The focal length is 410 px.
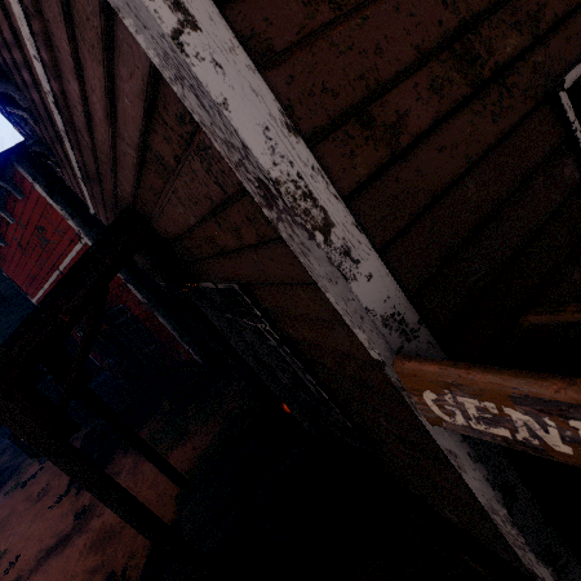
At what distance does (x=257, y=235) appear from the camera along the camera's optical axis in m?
1.72

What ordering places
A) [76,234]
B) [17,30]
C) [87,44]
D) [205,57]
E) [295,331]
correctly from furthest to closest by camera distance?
1. [76,234]
2. [17,30]
3. [295,331]
4. [87,44]
5. [205,57]

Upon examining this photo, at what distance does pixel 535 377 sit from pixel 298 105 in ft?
3.32

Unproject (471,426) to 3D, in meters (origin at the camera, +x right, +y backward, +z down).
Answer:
(0.48, -1.04, 0.36)

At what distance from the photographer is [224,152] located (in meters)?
1.35

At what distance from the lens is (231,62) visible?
47.1 inches

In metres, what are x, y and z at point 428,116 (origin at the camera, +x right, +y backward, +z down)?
(0.51, -1.47, -0.63)

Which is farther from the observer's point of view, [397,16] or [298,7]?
[397,16]

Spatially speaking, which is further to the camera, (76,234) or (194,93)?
(76,234)

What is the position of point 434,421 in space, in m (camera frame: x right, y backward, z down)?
(0.43, -1.16, 0.39)

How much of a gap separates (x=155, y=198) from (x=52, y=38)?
99cm

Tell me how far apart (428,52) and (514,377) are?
1229 mm

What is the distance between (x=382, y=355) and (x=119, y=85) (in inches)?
60.4

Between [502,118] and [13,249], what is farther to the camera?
[13,249]

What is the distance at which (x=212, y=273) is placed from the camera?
124 inches

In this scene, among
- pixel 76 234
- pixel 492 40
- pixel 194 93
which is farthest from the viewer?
pixel 76 234

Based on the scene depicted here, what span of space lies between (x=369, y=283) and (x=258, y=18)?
86 cm

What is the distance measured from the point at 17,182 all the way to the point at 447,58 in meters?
11.0

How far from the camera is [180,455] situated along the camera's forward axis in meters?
9.01

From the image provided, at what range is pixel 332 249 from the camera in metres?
1.32

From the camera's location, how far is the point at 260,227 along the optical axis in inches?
64.5

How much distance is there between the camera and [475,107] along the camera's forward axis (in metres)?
1.57

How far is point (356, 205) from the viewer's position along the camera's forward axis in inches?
54.6
